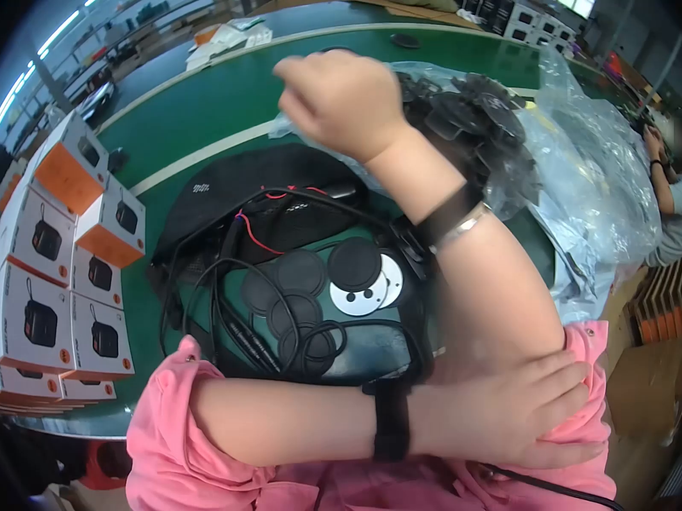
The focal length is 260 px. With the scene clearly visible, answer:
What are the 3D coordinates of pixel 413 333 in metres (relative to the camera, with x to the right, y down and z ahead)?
(0.076, 0.082, 0.262)

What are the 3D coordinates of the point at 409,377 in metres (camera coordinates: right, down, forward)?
(0.073, 0.131, 0.252)

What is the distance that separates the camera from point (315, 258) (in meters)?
0.302

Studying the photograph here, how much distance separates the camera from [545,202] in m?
0.302

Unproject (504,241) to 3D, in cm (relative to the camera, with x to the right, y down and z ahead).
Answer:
(12.3, -1.2, 17.1)

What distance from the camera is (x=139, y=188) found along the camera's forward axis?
343 millimetres

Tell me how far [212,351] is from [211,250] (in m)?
0.125

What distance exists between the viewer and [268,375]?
252mm

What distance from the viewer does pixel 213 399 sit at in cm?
14.9

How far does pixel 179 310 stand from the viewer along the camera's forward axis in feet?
0.937

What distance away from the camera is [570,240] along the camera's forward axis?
0.277m

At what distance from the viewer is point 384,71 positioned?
6.32 inches

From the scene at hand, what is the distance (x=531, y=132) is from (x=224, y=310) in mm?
502

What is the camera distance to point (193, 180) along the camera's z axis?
0.301m
